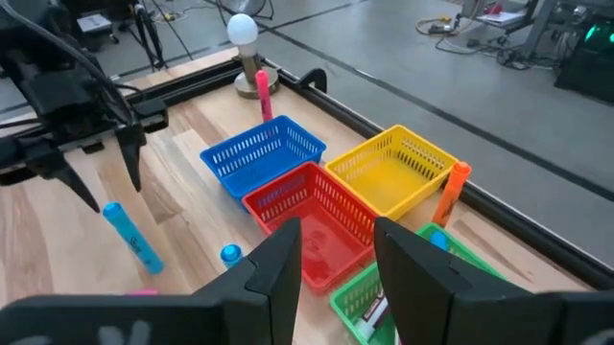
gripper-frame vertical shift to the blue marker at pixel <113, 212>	down: 0.08 m
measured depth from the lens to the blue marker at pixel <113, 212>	0.30 m
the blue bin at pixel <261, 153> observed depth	0.51 m
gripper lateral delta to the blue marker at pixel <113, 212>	left: 0.20 m
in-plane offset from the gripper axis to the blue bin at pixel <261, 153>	left: 0.09 m, then down: 0.09 m
